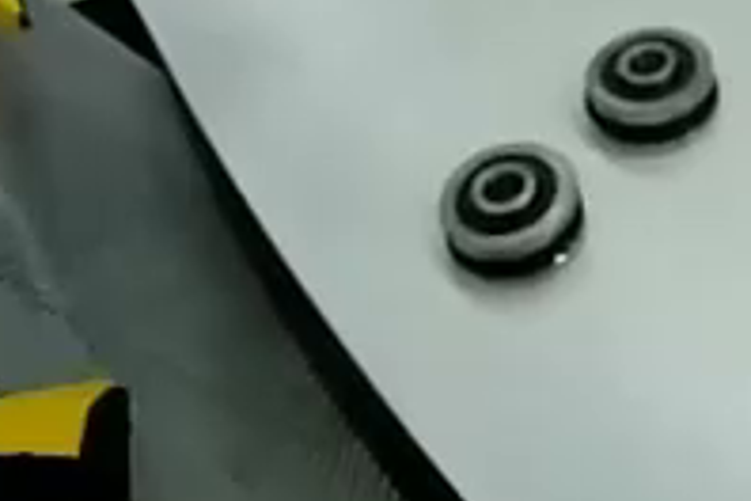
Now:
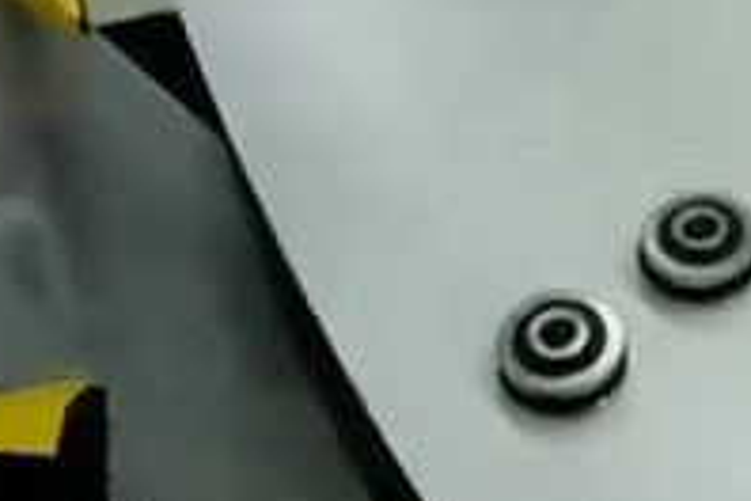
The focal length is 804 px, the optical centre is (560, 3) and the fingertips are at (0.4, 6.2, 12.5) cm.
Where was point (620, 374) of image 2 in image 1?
[575, 226]
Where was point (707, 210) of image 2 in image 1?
[654, 45]
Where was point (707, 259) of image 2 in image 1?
[657, 95]
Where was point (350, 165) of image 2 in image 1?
[287, 69]
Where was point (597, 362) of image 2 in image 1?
[547, 215]
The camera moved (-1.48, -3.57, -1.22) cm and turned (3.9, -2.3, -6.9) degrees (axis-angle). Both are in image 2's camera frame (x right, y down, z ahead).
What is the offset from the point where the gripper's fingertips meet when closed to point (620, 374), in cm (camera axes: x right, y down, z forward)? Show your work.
In image 1: (575, 226)
Lens distortion: too large to triangulate
Depth by eye: about 23.9 cm
Right of the camera: about 1.9 cm
Down from the camera: about 11.9 cm
Offset = (right, down, depth) - fingertips = (1.9, 11.9, 23.9) - (0.4, 6.2, 12.5) = (1.5, 5.7, 11.4) cm
Would the fingertips close on that exact spot? no
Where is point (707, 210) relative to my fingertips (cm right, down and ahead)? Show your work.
In image 1: (654, 45)
Lens distortion: small
Without the rotation = (654, 45) rotated by (-3.9, 2.3, 6.9) degrees = (678, 114)
Shift in y = 114 - 210 = -96 px
Pixels from centre = 114 - 3 = 111 px
Depth = (focal length * move down - pixels from centre * move ahead) / shift = (804 * (-3.57) - 111 * (-1.22)) / (-96) = (-2870.28 - (-135.42)) / (-96) = -2734.86 / (-96) = 28.5 cm
Right of the camera: about 5.4 cm
Down from the camera: about 7.6 cm
Offset = (right, down, depth) - fingertips = (5.4, 7.6, 28.5) - (0.4, 6.2, 12.5) = (5.0, 1.4, 16.0) cm
Would the fingertips close on that exact spot? no
